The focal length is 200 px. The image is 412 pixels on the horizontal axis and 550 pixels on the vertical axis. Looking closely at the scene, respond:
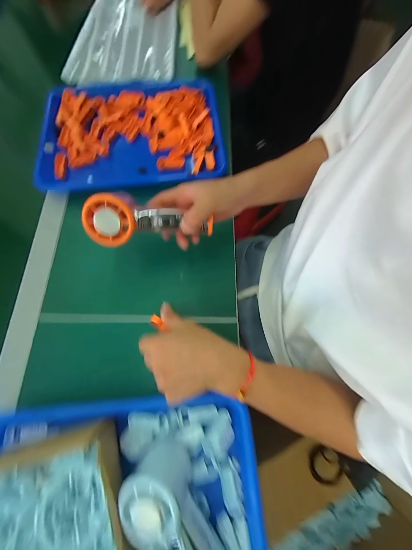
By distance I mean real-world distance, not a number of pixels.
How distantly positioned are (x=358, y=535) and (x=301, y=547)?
0.497ft

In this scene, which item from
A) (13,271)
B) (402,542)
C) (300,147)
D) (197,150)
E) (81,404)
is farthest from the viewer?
(13,271)

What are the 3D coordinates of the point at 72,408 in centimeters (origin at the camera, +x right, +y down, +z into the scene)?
(-16.0, 15.9, 24.2)

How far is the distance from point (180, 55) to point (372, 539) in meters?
1.277

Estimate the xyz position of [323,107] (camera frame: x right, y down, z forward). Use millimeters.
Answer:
(426, -605, 730)

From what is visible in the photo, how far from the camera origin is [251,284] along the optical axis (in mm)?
385

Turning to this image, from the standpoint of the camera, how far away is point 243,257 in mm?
434

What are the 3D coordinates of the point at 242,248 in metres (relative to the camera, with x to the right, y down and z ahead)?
(0.084, -0.062, 0.471)

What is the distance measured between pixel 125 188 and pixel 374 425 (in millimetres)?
443

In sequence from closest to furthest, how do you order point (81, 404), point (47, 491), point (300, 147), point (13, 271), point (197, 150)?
point (47, 491), point (81, 404), point (300, 147), point (197, 150), point (13, 271)

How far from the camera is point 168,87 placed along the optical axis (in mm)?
418

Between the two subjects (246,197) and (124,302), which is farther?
(124,302)

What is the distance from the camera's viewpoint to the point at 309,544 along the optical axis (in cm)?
54.0

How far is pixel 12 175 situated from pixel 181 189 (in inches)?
33.23

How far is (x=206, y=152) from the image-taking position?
37.5 centimetres

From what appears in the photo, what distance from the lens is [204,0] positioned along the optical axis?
1.902 feet

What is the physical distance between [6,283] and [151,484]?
128.9cm

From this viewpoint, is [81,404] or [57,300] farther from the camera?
[57,300]

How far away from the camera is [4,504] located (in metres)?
0.177

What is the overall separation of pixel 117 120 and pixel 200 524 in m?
0.609

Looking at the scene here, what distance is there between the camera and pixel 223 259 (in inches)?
13.61

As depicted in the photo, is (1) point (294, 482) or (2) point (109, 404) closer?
(2) point (109, 404)

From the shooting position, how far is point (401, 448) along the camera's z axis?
16.9 centimetres
